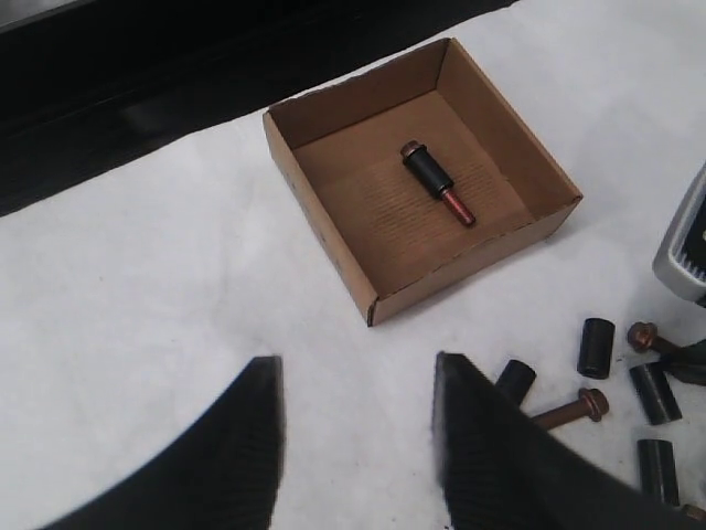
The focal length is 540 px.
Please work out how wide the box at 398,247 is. 15 cm
